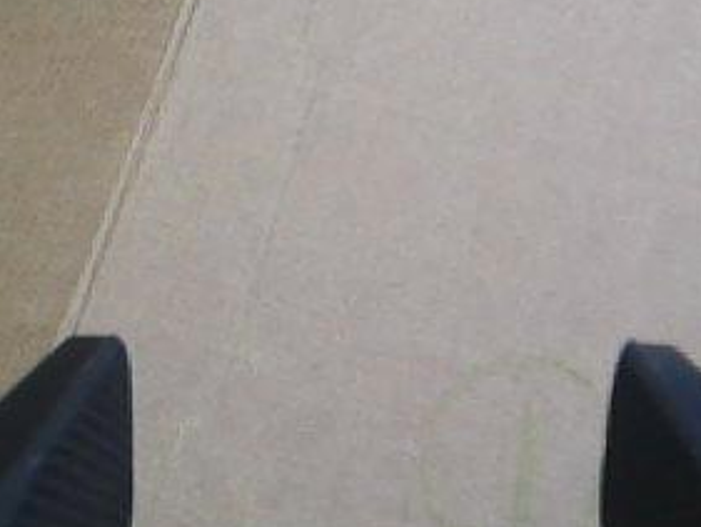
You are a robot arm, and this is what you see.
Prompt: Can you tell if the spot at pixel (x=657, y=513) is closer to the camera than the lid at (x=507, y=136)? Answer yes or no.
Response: yes

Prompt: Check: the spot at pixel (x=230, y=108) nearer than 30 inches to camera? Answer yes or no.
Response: yes

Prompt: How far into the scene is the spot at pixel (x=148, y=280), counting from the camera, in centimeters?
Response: Estimated at 34.9 centimeters.

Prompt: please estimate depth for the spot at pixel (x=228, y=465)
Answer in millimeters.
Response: Around 325 millimeters.

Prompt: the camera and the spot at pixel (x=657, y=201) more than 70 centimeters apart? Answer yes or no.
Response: no

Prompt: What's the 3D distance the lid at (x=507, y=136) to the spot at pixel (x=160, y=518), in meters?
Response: I'd say 0.143 meters.

